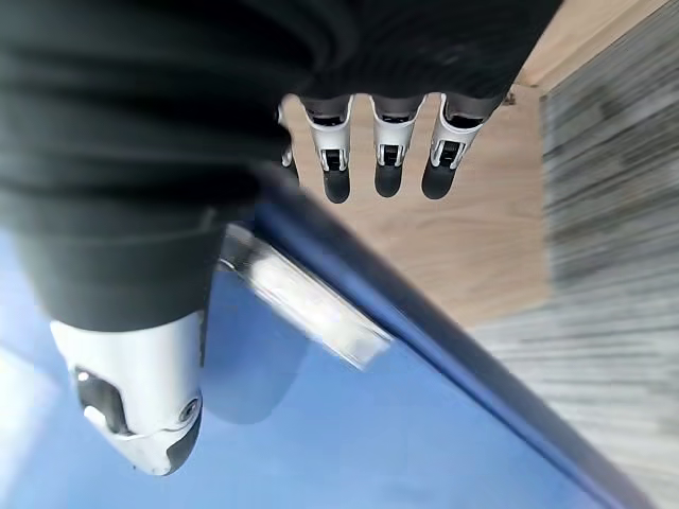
sensor-to-point at (x=224, y=356) distance	3.7 in
measured distance the point at (x=116, y=314) to the point at (x=562, y=291)	33.5 in
lens-to-point at (x=483, y=464) distance	4.1 in
estimated depth of the point at (x=116, y=314)	2.6 in
the point at (x=152, y=267) vs the point at (x=41, y=450) farther	The point at (x=41, y=450)
